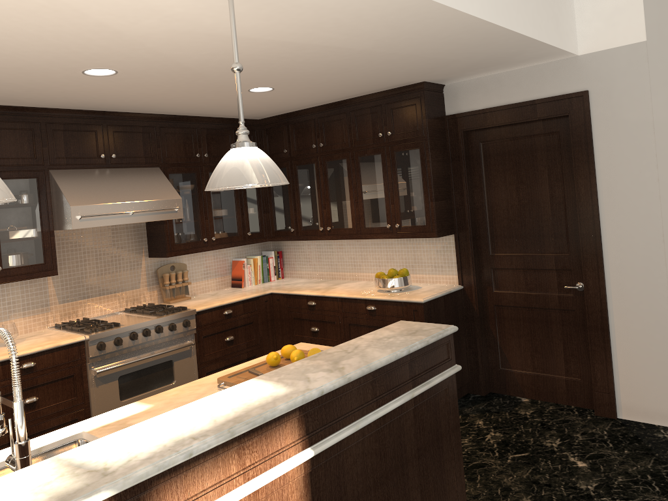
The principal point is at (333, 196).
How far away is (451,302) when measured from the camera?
469 cm

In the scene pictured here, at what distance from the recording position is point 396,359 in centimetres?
232

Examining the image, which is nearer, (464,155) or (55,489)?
(55,489)

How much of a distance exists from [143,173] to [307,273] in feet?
6.64

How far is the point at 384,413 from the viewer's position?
2.24 m

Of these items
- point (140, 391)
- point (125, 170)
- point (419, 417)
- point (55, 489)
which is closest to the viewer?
point (55, 489)

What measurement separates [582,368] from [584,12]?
8.52 feet

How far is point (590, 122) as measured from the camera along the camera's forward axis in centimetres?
407

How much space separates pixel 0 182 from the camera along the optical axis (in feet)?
4.78

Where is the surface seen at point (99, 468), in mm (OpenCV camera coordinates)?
(-613, 711, 1505)

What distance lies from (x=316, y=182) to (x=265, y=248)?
1220 mm

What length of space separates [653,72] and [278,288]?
358cm

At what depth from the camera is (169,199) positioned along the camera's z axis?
4.72 m

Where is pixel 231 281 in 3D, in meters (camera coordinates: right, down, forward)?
(-1.04, 0.87, 5.84)

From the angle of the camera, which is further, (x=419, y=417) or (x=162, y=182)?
(x=162, y=182)

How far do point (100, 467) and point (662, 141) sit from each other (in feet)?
12.3

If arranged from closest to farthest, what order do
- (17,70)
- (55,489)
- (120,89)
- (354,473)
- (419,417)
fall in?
(55,489), (354,473), (419,417), (17,70), (120,89)

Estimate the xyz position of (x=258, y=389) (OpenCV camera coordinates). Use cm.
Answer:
(-27, 68, 202)

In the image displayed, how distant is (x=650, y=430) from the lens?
12.6 feet

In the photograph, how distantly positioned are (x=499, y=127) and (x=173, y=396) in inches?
127

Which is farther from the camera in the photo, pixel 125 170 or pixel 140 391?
pixel 125 170

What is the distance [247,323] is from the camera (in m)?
5.23

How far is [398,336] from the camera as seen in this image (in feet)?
8.49
